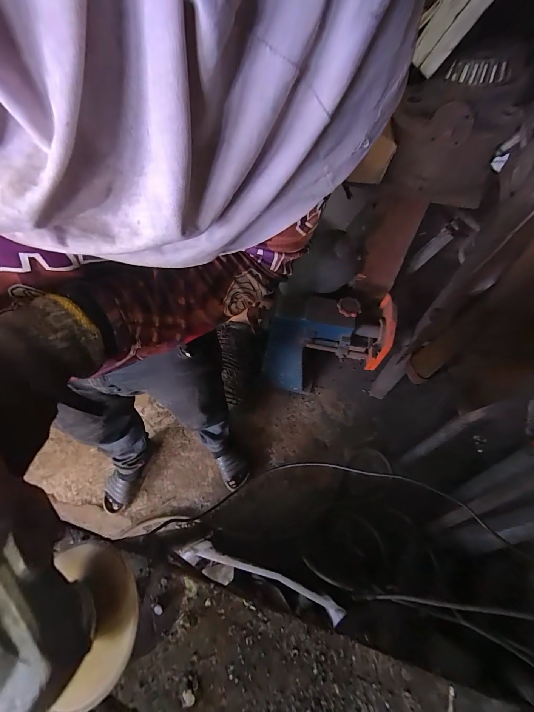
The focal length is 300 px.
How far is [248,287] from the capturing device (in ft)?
0.95

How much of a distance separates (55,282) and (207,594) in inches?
9.80

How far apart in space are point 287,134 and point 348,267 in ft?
2.25

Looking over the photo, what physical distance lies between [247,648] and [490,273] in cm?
56.5

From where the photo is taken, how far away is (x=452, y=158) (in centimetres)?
51.0

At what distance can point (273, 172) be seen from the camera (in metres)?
0.17

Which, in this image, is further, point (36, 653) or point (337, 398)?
point (337, 398)

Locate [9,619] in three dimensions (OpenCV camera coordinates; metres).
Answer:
(-0.100, 0.102, 0.118)

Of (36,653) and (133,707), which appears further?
(133,707)

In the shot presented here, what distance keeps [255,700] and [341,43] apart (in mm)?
339

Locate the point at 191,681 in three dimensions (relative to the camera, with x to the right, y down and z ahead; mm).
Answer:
(-43, 187, 174)

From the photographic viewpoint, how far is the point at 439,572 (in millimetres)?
774

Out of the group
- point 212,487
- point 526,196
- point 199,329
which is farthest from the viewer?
point 212,487

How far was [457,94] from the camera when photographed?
490 mm

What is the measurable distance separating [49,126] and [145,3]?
64 millimetres

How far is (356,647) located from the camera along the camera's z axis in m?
0.18

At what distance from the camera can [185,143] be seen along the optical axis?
134 mm

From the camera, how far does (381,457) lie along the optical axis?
1.06 m

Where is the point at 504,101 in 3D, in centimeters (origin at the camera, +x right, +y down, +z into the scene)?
(37.4, -40.1, 47.8)

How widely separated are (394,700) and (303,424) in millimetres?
985

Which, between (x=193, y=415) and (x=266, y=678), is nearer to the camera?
(x=266, y=678)

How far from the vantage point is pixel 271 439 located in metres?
1.12

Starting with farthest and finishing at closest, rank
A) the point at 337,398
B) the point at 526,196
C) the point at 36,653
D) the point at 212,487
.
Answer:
the point at 337,398 → the point at 212,487 → the point at 526,196 → the point at 36,653
